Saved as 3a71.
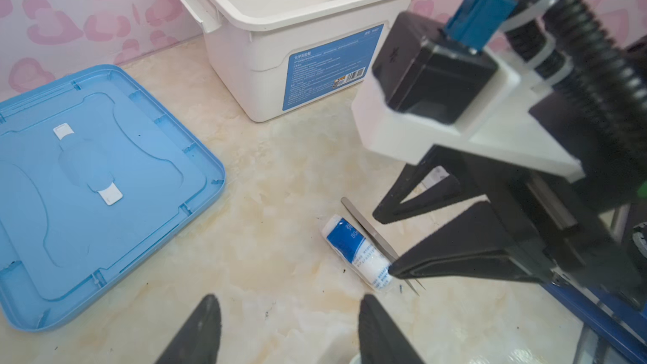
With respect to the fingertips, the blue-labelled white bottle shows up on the right side of the frame.
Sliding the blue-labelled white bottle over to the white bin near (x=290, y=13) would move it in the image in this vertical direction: up.
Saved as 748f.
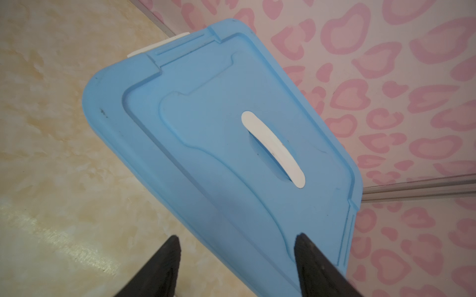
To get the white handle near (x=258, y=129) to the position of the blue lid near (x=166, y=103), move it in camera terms 92mm to the left, 18mm up and 45mm back.
